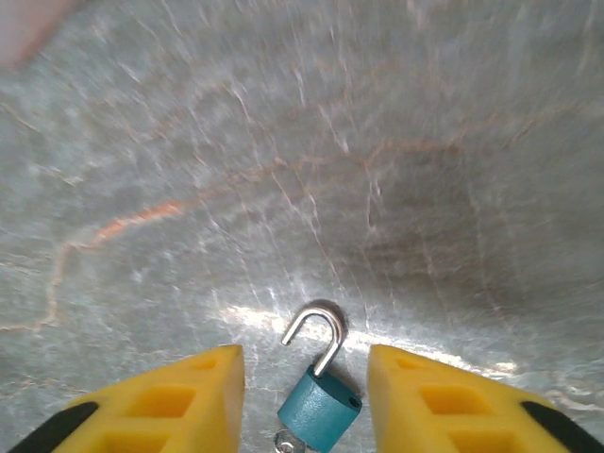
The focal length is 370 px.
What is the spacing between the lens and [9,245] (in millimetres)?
197

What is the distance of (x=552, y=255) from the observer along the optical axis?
0.373ft

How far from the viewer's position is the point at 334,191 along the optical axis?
0.134 m

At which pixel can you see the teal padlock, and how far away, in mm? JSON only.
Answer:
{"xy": [320, 412], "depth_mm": 134}

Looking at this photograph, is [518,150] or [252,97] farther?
[252,97]

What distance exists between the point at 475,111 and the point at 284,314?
0.327 feet

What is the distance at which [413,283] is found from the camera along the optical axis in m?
0.129

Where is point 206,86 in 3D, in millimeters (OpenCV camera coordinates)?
(-40, -54, 146)

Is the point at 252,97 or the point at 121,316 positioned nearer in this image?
the point at 252,97

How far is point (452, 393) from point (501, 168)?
74mm

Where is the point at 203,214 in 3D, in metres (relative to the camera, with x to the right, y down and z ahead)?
(-0.043, -0.004, 0.154)

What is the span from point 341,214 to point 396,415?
77 millimetres

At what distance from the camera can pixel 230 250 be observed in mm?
152

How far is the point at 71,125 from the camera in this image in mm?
172

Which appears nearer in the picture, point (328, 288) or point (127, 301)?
point (328, 288)

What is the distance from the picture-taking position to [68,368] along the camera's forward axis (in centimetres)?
19.3

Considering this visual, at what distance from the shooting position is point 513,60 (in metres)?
0.111

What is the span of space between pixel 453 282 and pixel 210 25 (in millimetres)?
131
